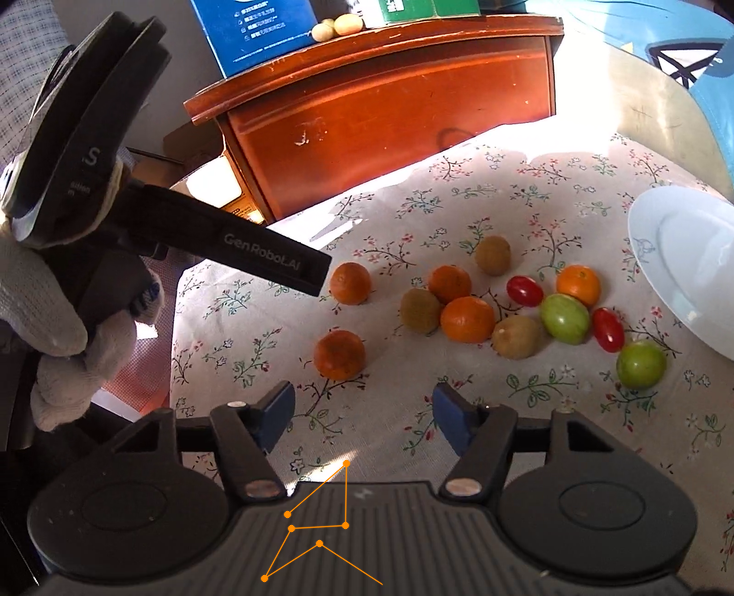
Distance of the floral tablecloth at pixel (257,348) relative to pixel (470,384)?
Somewhere around 157 millimetres.

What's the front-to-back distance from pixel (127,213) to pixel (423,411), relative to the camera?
Just about 90 millimetres.

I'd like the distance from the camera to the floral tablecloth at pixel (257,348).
It's 253 millimetres away.

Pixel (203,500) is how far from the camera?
49 millimetres from the camera.

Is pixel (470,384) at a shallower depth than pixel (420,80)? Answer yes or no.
Yes

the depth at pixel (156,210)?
Somewhere near 101 millimetres.

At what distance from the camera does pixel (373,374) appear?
Its depth is about 212 millimetres.

